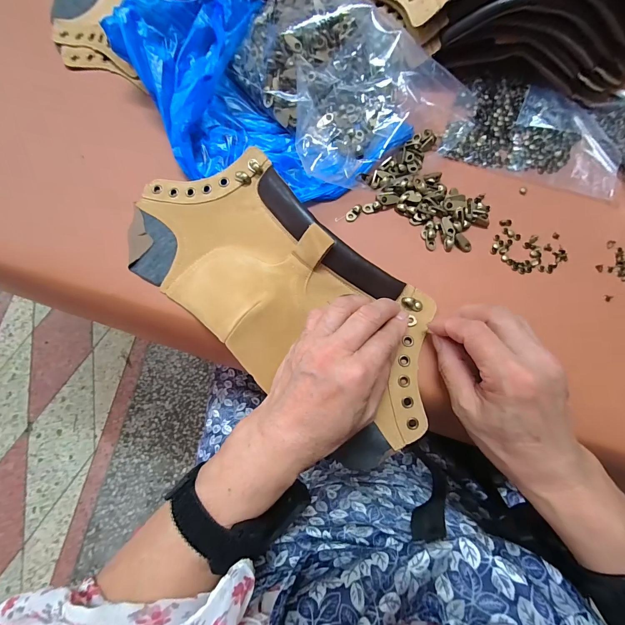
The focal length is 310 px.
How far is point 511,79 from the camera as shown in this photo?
1.000 ft

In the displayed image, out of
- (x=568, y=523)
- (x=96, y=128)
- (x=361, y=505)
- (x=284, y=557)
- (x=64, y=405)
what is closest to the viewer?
(x=568, y=523)

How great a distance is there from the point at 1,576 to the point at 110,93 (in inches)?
56.49

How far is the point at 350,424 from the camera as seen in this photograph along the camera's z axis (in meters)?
0.196

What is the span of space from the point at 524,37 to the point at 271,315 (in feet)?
1.098

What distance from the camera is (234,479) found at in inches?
7.76

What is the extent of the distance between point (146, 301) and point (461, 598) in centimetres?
31.1

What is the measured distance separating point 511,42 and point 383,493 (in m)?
0.434

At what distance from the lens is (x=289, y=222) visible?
0.254 meters

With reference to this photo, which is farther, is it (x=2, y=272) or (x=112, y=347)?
(x=112, y=347)

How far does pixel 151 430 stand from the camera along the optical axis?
3.352ft

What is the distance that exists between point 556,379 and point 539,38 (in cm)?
30.1

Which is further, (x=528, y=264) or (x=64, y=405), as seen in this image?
(x=64, y=405)

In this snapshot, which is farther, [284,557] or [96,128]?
[96,128]

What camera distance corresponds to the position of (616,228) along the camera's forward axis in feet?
0.901

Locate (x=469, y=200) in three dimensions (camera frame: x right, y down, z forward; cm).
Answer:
(14.0, -10.0, 27.7)

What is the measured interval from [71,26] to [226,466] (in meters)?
0.468

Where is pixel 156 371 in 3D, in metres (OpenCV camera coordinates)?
(-0.529, 0.201, 1.055)

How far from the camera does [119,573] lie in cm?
19.6

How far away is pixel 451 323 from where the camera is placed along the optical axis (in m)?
0.219

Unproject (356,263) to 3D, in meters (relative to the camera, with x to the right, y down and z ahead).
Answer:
(0.036, -0.040, 0.250)

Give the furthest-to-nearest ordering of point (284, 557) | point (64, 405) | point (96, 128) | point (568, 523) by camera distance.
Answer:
point (64, 405), point (96, 128), point (284, 557), point (568, 523)

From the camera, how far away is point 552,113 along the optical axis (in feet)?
0.982
